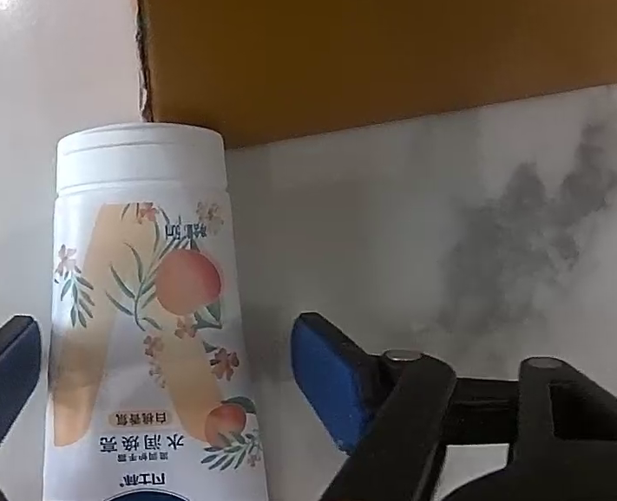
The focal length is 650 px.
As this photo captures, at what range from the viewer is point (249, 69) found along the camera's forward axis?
0.136 meters

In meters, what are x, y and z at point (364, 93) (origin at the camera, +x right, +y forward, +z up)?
(0.015, 0.165, 0.040)

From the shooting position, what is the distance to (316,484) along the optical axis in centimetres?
16.4

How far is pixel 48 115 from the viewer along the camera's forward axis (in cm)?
17.3

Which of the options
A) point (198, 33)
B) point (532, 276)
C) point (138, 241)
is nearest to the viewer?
point (198, 33)

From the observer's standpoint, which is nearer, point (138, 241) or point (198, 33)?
point (198, 33)

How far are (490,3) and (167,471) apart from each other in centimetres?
12.0

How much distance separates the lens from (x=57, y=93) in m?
0.175

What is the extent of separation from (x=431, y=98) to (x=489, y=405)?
0.105 metres

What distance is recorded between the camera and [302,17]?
0.120 meters

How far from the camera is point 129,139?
145mm

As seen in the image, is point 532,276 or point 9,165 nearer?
point 9,165

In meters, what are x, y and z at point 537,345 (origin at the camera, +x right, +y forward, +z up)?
(0.068, 0.183, -0.029)

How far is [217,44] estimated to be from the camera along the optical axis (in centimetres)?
12.2

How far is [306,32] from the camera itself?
4.97 inches

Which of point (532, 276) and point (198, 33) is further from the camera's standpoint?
point (532, 276)

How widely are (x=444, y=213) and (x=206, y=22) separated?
0.099 meters

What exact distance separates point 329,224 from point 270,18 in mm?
73

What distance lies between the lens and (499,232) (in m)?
0.189

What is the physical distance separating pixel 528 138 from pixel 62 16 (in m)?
0.152

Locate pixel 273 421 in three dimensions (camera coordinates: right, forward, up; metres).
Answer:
(-0.008, 0.165, -0.044)

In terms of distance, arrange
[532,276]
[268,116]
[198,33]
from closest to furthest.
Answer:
[198,33]
[268,116]
[532,276]

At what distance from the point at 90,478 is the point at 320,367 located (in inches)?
2.05
